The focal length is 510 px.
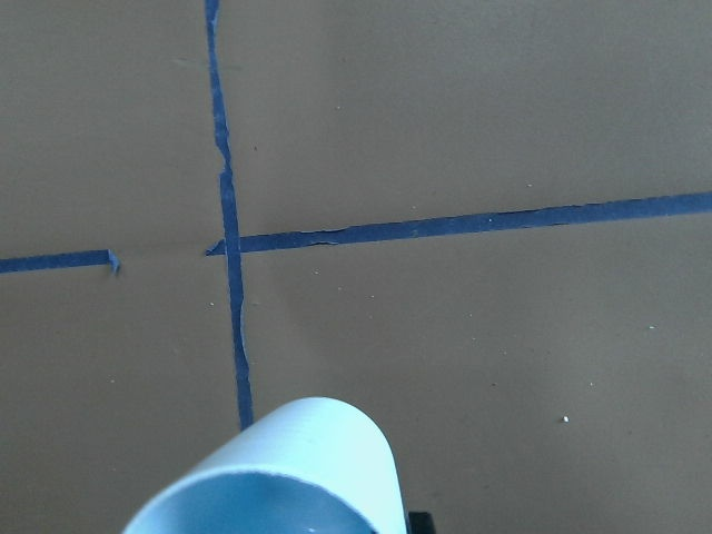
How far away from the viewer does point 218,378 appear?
1.073ft

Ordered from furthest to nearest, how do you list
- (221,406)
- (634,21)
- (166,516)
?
(221,406)
(634,21)
(166,516)

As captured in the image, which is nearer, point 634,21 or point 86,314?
point 634,21

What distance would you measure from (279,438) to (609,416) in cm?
21.3

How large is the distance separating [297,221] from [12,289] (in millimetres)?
217

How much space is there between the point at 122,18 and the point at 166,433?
270 millimetres

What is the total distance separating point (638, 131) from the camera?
265 millimetres

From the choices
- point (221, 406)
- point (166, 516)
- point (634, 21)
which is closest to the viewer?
point (166, 516)

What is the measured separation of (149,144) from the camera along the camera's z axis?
329 millimetres

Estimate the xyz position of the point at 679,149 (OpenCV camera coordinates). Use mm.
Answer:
(163, -59, 261)

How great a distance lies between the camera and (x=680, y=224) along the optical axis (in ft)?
0.861

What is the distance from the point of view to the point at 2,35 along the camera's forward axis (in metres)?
0.351

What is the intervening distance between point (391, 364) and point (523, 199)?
11.9 centimetres

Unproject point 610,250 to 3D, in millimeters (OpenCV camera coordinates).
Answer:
(133, -8, 271)

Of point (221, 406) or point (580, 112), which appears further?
point (221, 406)

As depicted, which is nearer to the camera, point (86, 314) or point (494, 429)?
point (494, 429)

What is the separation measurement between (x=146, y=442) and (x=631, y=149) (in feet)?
1.123

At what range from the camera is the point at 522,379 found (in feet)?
0.934

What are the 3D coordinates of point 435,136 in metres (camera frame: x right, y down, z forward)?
(0.044, -0.072, 0.288)

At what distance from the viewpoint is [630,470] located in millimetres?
274

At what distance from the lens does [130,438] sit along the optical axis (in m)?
0.345

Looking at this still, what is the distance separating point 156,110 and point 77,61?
0.224ft

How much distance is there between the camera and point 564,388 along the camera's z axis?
0.918 ft
